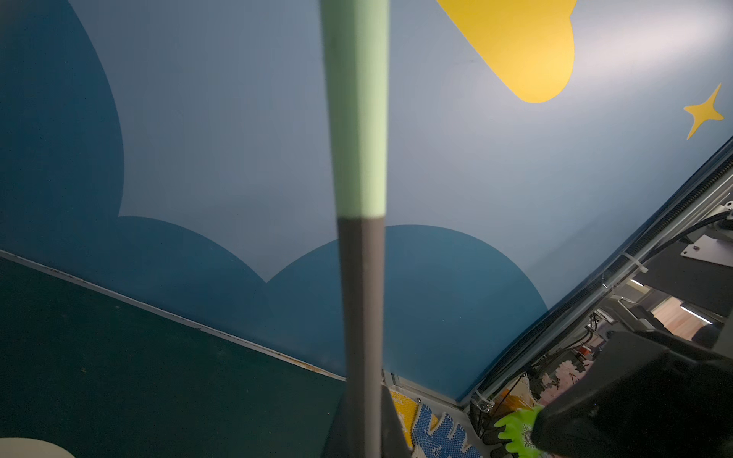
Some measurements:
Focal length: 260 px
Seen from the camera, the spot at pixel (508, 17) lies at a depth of 11.7 inches.
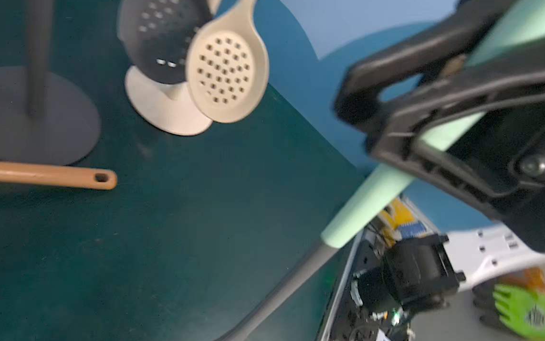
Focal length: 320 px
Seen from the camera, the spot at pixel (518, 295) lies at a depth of 26.3 inches.
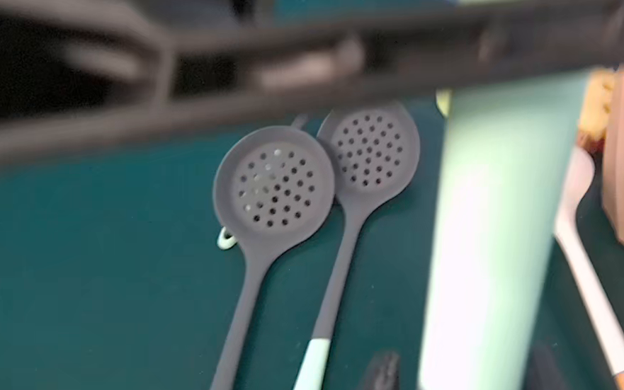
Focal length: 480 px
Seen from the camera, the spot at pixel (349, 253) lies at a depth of 17.2 inches.
